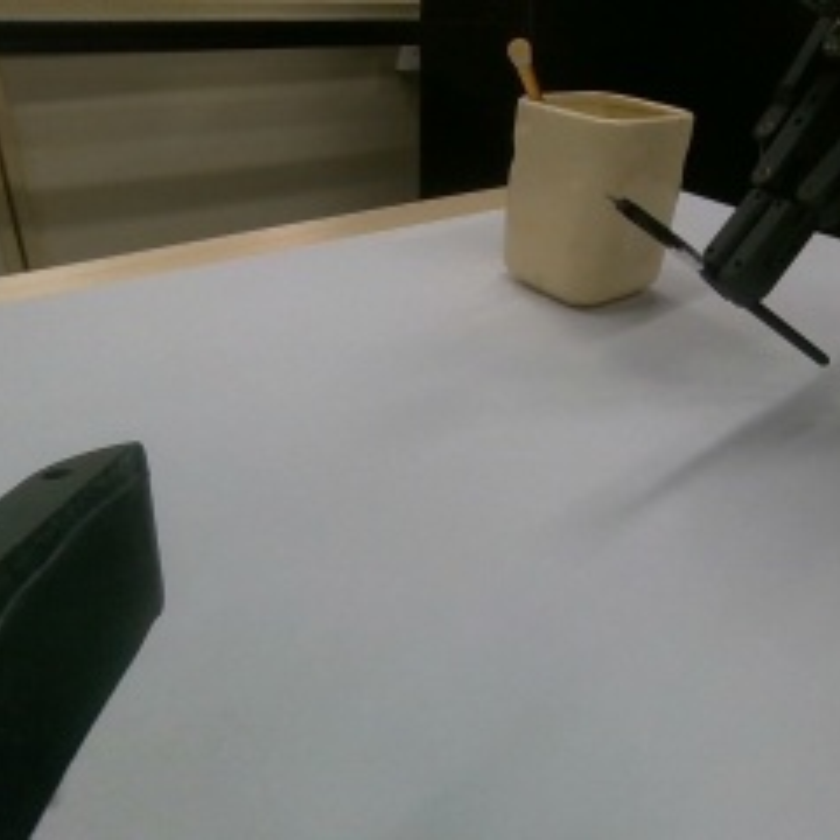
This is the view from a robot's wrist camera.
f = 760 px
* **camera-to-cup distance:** 0.422 m
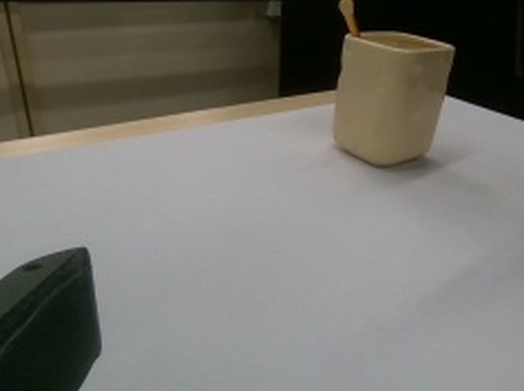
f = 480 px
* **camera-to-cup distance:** 0.423 m
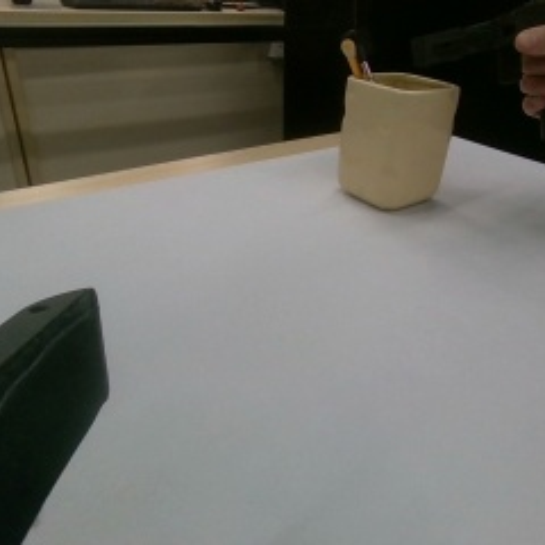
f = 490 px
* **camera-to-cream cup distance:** 0.427 m
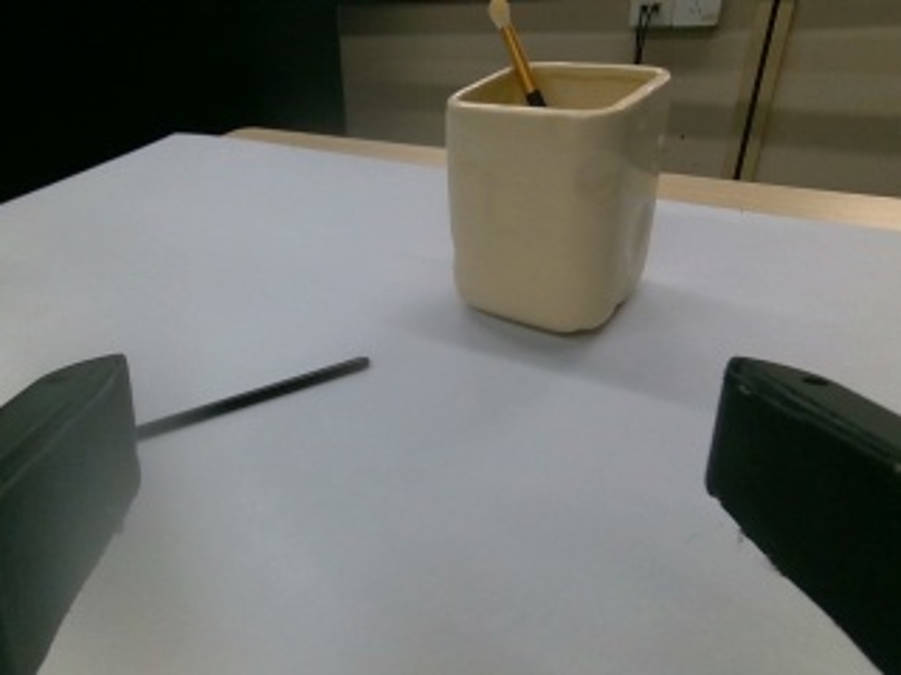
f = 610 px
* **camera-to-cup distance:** 0.256 m
